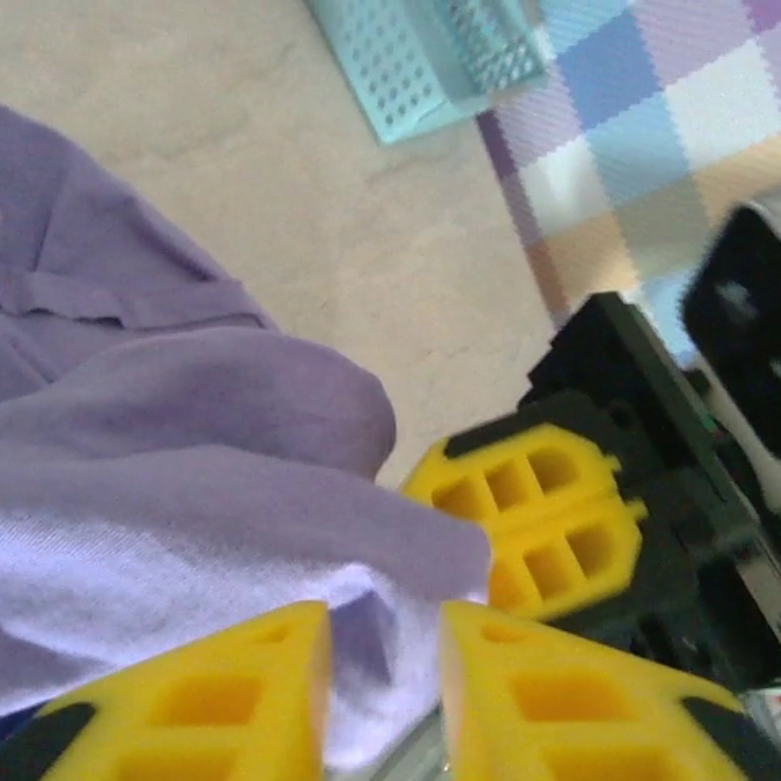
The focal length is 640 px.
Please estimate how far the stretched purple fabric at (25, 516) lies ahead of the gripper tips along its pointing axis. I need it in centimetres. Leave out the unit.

2.4

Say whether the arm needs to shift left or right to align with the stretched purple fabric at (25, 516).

left

